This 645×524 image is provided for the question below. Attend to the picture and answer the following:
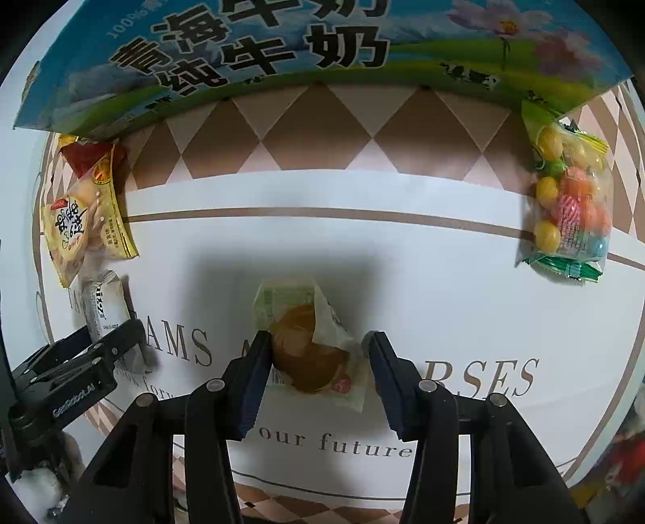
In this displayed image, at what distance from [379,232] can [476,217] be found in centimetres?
6.9

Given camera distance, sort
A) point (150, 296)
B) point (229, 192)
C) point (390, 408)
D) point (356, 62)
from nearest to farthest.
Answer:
point (390, 408), point (356, 62), point (229, 192), point (150, 296)

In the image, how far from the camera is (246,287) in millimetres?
175

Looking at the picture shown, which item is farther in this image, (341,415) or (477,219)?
(341,415)

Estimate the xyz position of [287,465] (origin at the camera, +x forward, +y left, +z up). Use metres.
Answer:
(0.200, 0.035, -0.200)

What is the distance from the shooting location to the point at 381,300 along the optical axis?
0.158 m

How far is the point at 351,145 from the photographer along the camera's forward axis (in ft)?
0.486

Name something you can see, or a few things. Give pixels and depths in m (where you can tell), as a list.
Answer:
- candy bag (573,206)
- milk box (306,53)
- wrapped bun (311,351): 0.115 m
- printed tablecloth (444,290): 0.150 m

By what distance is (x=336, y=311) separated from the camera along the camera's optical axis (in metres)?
0.164

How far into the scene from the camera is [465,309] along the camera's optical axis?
149 millimetres

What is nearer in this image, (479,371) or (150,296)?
(479,371)

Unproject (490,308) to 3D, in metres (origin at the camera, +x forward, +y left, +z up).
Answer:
(0.146, -0.120, -0.025)

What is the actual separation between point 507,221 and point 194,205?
0.233 metres

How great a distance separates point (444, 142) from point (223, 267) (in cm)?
18.1

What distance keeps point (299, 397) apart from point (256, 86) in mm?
241

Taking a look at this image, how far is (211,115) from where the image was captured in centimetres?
16.1

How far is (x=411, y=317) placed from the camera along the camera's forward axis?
15.6 centimetres

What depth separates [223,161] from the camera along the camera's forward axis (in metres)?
0.165
